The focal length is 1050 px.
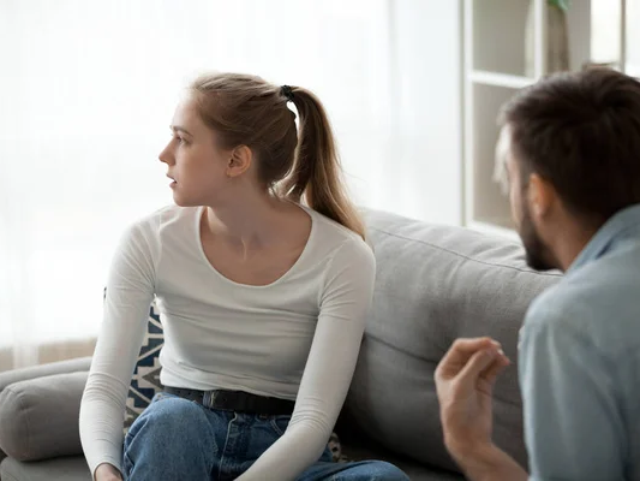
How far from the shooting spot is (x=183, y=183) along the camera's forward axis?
1994 millimetres

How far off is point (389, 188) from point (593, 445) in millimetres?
2686

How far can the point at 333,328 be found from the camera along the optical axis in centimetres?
197

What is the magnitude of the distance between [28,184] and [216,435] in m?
1.58

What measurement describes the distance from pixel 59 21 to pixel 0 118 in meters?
0.35

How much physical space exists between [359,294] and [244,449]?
14.3 inches

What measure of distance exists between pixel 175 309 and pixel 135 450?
0.36 m

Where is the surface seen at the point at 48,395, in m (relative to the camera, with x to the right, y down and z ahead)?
(-0.59, 0.33, 2.27)

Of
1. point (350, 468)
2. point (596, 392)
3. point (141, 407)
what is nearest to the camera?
point (596, 392)

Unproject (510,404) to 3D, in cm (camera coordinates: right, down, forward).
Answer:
(35, 30, 194)

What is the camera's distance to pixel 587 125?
48.2 inches

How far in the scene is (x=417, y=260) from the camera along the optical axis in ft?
7.14

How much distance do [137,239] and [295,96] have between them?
0.42m

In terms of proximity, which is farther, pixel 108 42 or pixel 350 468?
pixel 108 42

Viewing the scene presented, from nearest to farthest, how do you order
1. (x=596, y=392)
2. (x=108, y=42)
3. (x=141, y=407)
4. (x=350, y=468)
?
(x=596, y=392) → (x=350, y=468) → (x=141, y=407) → (x=108, y=42)

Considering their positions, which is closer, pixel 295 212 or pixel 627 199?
pixel 627 199

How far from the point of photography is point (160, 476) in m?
1.75

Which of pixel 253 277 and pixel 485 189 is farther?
pixel 485 189

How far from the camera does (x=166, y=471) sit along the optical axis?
1749 mm

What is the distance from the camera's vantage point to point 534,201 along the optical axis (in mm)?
1270

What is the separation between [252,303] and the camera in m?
2.06

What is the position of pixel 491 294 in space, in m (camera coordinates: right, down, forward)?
(0.32, 0.10, 1.97)

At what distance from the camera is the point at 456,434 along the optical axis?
54.5 inches
